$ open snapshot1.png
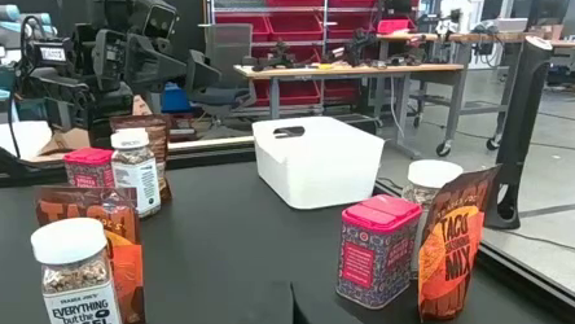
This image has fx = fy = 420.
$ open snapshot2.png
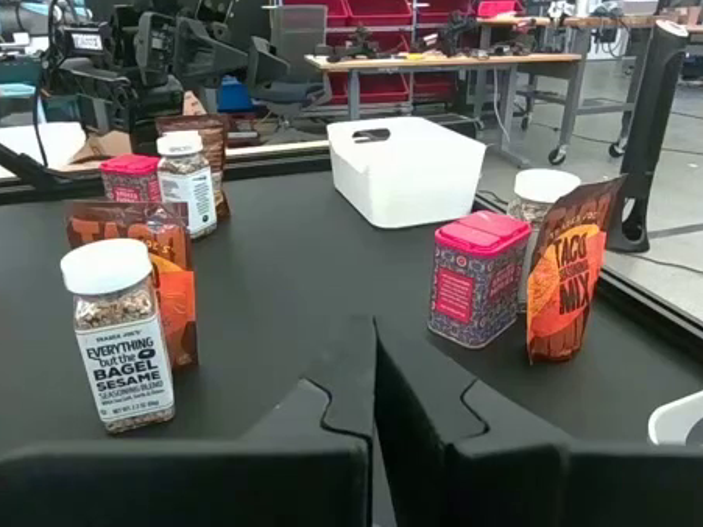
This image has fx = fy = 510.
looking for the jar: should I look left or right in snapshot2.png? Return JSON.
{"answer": "left"}
